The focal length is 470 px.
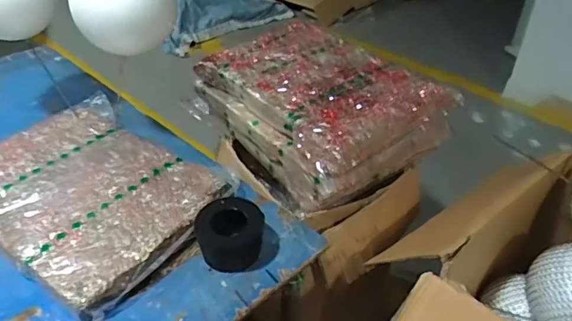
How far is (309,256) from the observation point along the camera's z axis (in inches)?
33.27

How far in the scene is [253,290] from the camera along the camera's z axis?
79.1 cm

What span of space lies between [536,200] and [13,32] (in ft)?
4.330

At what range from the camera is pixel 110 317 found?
0.746 metres

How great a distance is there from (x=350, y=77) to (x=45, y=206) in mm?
720

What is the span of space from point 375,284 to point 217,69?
871mm

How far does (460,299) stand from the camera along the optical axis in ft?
2.523

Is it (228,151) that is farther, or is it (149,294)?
(228,151)

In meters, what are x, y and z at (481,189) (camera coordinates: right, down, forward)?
(0.561, 0.082, 1.349)

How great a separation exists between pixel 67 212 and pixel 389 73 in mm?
797

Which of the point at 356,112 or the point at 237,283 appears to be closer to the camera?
the point at 237,283

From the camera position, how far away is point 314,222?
1001 millimetres

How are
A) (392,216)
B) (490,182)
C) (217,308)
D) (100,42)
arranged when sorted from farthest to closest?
(490,182)
(392,216)
(100,42)
(217,308)

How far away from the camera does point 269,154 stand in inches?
42.13

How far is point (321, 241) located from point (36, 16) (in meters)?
0.842

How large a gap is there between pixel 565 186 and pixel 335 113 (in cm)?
63.7

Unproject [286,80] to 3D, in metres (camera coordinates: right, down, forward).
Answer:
(0.002, -0.192, 1.128)

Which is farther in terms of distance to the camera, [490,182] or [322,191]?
[490,182]

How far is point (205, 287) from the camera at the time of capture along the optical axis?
790 mm

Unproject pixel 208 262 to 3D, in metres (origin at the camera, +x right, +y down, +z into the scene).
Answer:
(-0.135, 0.179, 0.820)

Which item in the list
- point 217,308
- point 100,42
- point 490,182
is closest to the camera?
point 217,308

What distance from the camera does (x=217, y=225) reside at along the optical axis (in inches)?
31.81

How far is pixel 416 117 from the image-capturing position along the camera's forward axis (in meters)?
1.030
